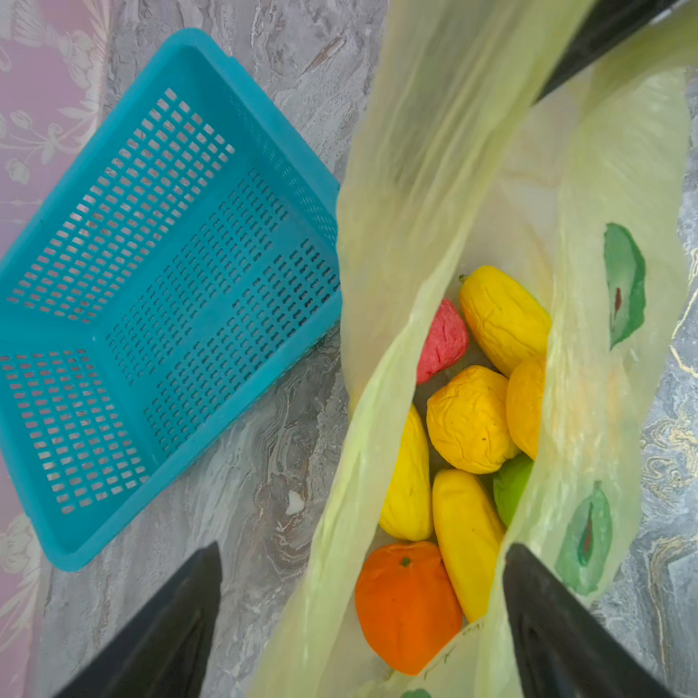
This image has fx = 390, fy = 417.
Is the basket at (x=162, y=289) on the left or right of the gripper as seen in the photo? To bring the tool in line with the basket at (x=162, y=289), nudge it left.
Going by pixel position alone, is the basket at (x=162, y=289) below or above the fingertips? In the photo, the basket at (x=162, y=289) is above the fingertips.
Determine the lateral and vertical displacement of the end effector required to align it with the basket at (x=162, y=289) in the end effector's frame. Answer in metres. The in-plane displacement from the gripper axis to the basket at (x=162, y=289) amounts to 0.212 metres left and 0.056 metres down.
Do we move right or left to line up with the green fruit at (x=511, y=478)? Relative to my fingers, the green fruit at (x=511, y=478) is on my right.
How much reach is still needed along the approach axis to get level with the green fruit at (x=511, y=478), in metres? The remaining forward travel before the fingers are even with the green fruit at (x=511, y=478) is 0.130 metres.
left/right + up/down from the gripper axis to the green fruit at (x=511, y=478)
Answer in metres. To center the green fruit at (x=511, y=478) on the tool axis, the gripper moves 0.101 metres right and 0.102 metres down.
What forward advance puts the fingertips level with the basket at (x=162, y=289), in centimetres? Along where the gripper points, the separation between its tips and the basket at (x=162, y=289) is 34.9 centimetres.
